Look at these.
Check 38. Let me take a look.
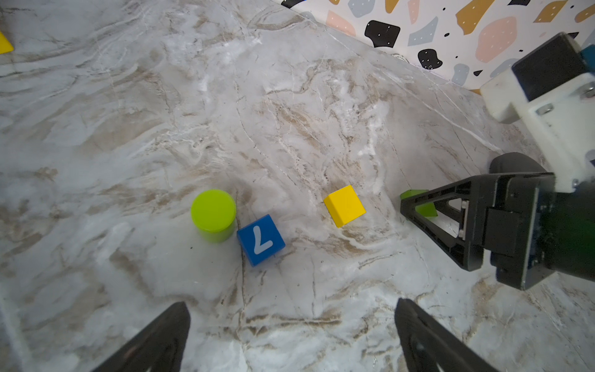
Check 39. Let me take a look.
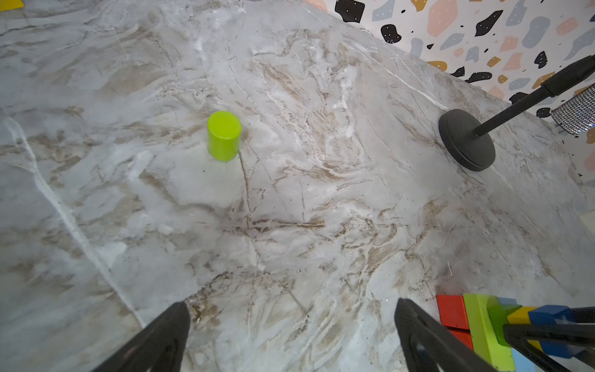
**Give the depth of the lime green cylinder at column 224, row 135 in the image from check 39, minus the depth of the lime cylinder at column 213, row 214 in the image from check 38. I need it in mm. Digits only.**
41

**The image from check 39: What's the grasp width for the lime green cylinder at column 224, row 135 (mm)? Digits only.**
29

